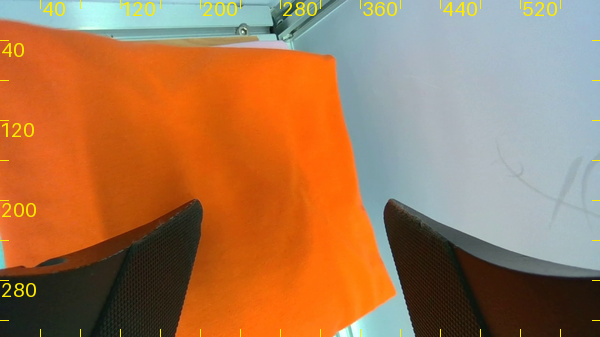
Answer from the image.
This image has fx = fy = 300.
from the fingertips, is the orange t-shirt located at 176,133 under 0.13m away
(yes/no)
Yes.
